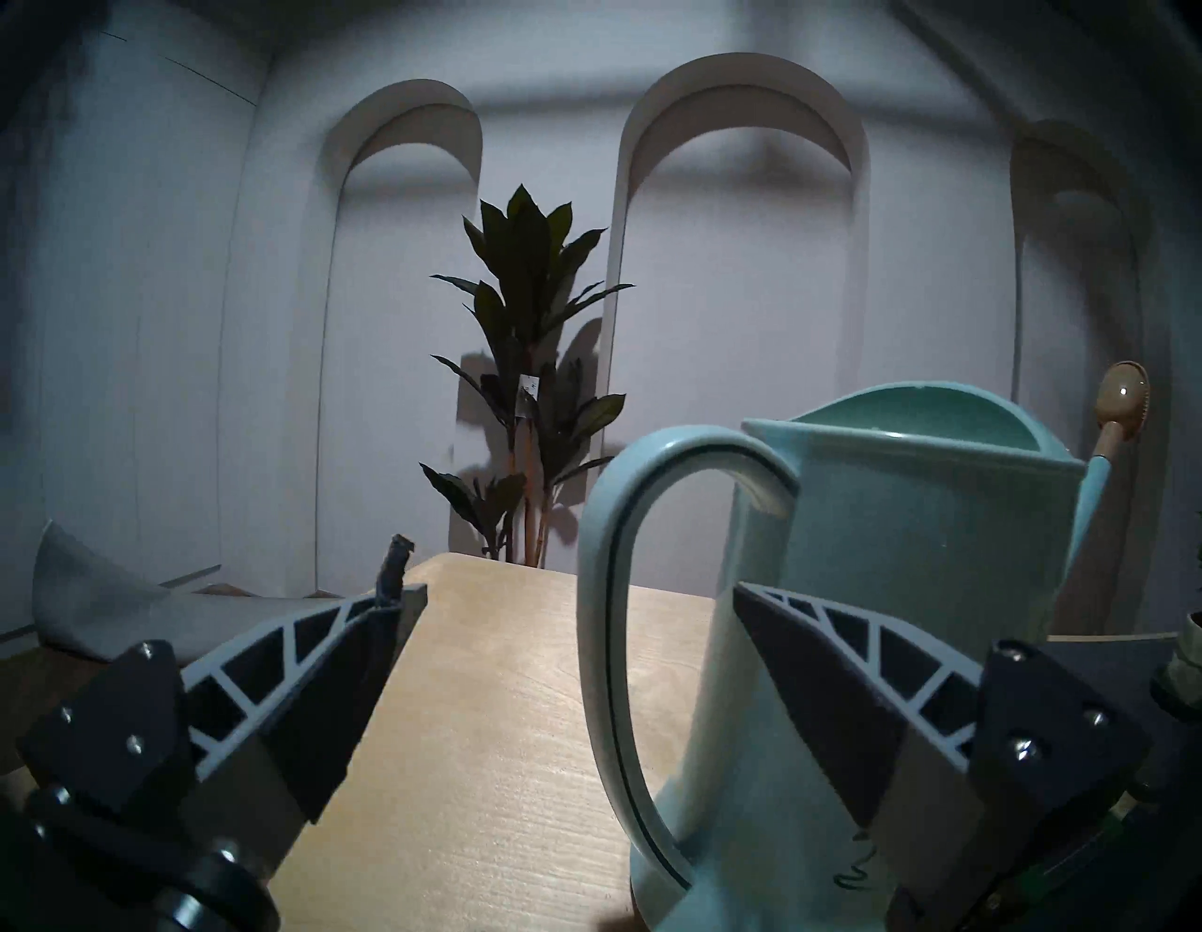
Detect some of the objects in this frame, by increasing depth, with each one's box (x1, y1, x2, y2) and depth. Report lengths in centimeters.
1. light green watering can: [578, 364, 1148, 932], 9.6 cm
2. green potted plant: [420, 186, 632, 566], 143.4 cm

